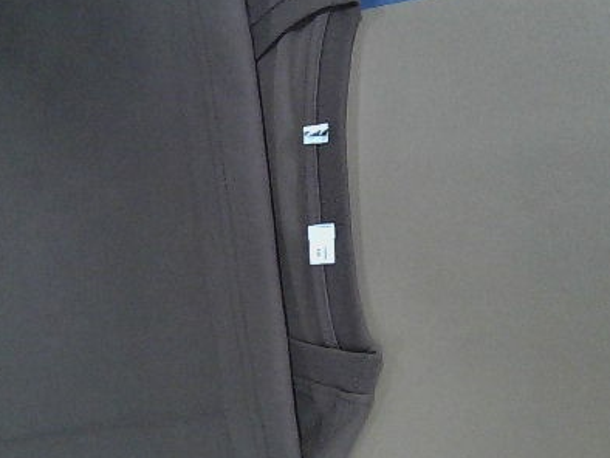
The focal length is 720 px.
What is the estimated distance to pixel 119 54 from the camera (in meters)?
0.409

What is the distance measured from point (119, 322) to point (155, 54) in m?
0.146

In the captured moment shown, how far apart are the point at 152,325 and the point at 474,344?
0.169 metres

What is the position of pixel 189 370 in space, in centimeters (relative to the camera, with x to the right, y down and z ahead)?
(-5.8, 7.2, 36.3)

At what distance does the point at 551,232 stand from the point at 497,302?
3.7cm

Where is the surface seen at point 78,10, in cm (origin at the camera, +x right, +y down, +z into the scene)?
(-13.1, -12.6, 42.7)

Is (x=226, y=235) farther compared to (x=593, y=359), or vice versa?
(x=226, y=235)

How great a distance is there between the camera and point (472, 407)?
11.93 inches

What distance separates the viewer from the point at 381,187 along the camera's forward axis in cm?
33.3

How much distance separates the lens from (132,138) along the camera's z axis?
398mm

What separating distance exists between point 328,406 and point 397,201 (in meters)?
0.100

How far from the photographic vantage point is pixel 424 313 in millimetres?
317

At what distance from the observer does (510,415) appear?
29.6cm

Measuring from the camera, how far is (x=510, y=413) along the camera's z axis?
11.65 inches

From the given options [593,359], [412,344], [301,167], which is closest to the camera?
[593,359]

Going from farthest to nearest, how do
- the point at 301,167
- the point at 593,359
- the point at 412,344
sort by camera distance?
the point at 301,167 > the point at 412,344 > the point at 593,359

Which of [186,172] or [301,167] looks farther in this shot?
[186,172]

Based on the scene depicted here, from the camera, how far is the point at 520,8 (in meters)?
0.314

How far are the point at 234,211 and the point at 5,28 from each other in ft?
0.675

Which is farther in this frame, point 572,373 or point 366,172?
point 366,172

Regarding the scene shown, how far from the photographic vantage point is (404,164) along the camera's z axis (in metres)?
0.330

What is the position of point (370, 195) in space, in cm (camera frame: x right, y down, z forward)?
(3.1, -1.6, 33.5)

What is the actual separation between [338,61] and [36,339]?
0.757 ft
